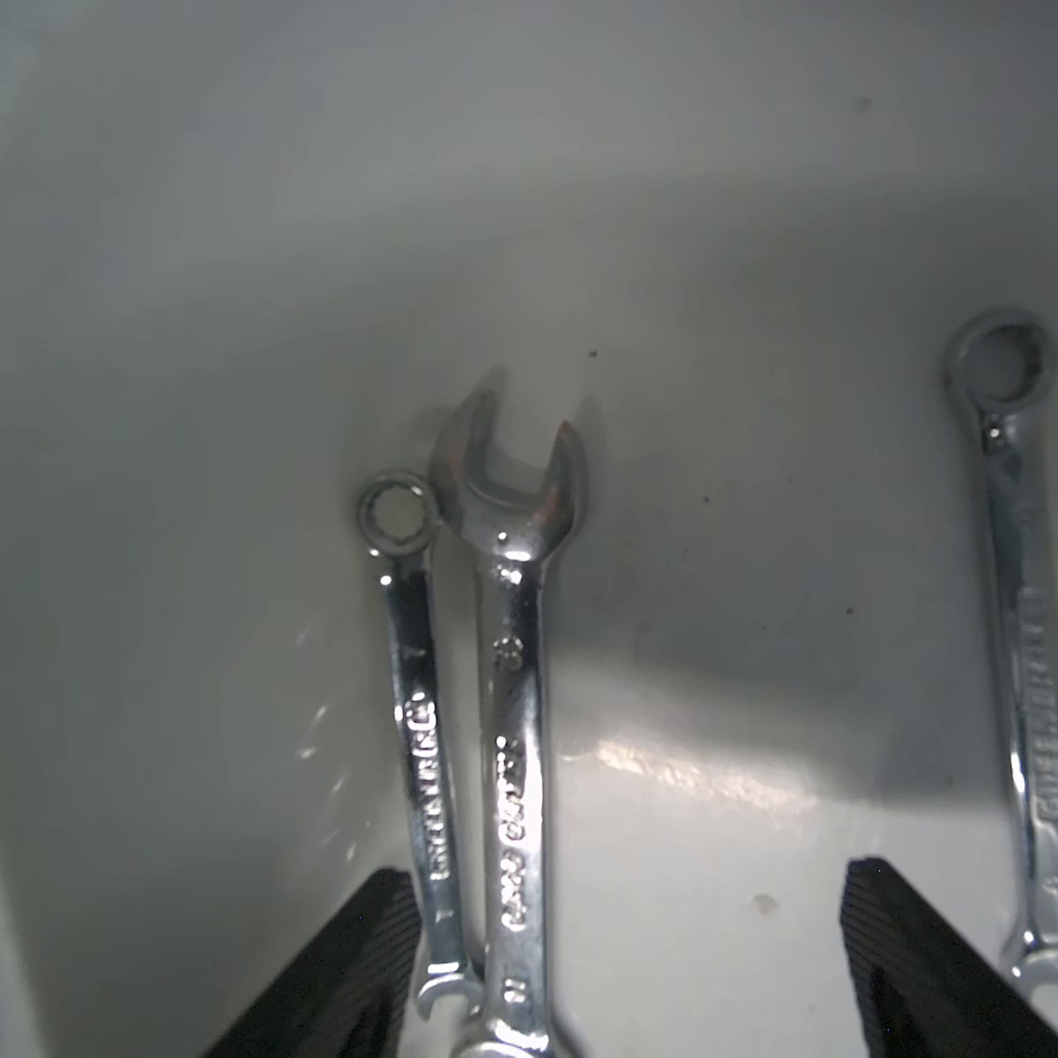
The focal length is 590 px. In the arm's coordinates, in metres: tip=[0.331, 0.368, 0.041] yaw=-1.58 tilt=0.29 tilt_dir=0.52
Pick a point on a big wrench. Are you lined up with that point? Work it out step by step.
Big wrench: at (517, 697)
Where the gripper would land: (630, 796)
Error right in the picture ≈ -0.021 m
Error up in the picture ≈ 0.019 m
Picture right, in the arm's axes = (cos(yaw), sin(yaw)) = (cos(-1.58), sin(-1.58)) = (-0.009, -1.000)
Picture up, in the arm's axes = (-sin(yaw), cos(yaw)) = (1.000, -0.009)
Move = error right × picture right + error up × picture up = -0.021 × (-0.009, -1.000) + 0.019 × (1.000, -0.009) = (0.019, 0.021) m
Goal = tip + move = (0.331, 0.368) + (0.019, 0.021) = (0.350, 0.389) m
Distance to move = √(0.019² + 0.021²) = 0.028 m
Lined up (within 0.02 m)? 0.028 ≥ 0.02, so no
